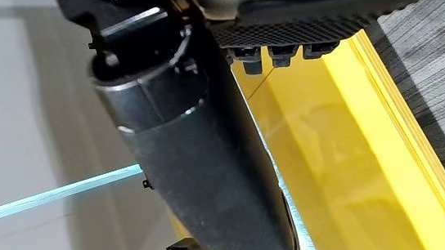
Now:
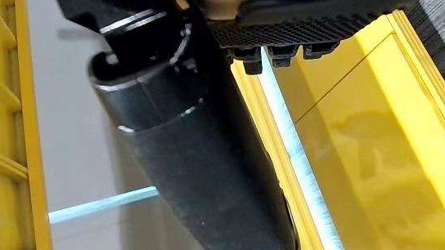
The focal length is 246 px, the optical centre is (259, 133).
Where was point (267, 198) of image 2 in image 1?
on the gripper
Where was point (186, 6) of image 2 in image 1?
on the gripper
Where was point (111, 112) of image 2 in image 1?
on the gripper
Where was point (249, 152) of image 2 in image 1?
on the gripper
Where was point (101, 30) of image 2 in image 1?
on the gripper
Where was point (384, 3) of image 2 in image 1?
on the gripper
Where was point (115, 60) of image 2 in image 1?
on the gripper
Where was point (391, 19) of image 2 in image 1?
hidden
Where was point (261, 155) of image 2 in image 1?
on the gripper
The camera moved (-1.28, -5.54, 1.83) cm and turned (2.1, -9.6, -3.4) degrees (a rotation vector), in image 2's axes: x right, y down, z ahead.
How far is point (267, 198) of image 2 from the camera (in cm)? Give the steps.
Match in image 1: it moves with the camera, so can't triangulate
Depth ≈ 8.5 cm
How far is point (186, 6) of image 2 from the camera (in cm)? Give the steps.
Match in image 1: it moves with the camera, so can't triangulate
Depth ≈ 5.5 cm
